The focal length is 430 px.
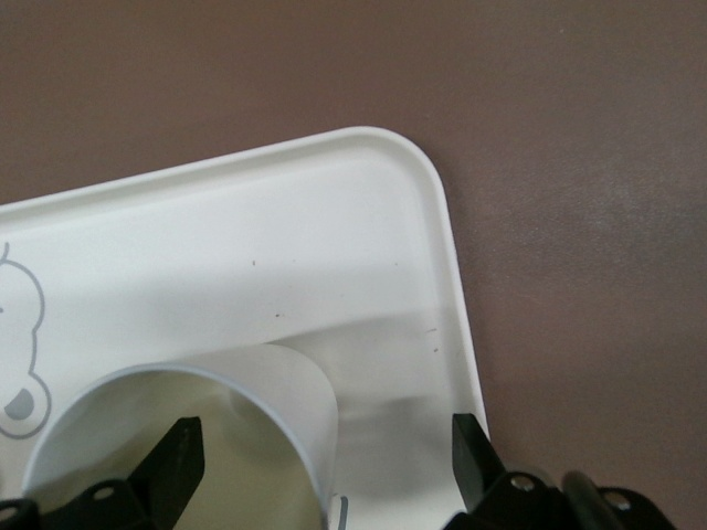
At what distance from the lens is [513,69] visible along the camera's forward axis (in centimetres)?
17.5

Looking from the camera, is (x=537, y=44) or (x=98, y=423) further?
(x=537, y=44)

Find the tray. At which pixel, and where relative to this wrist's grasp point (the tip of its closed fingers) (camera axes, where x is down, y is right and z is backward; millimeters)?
(276,244), offset (-69, -23, -19)

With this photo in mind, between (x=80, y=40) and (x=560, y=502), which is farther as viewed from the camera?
(x=80, y=40)

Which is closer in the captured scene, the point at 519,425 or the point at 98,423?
the point at 98,423

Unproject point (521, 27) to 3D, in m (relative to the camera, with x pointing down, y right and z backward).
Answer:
(-0.099, 0.068, -0.174)

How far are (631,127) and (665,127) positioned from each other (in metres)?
0.013

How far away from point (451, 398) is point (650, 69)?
154mm

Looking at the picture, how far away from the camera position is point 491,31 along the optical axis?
176 mm

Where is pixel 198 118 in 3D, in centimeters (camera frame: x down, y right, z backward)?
(-6.6, -7.0, -18.9)

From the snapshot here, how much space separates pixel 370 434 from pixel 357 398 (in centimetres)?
1.6

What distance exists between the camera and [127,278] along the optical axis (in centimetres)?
19.1

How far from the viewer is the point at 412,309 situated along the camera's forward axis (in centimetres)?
17.6

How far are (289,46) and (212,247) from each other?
0.094 meters

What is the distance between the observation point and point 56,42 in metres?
0.196

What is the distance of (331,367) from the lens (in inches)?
7.08

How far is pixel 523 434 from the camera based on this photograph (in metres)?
0.173

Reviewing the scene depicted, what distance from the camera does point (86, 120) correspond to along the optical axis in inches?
7.67
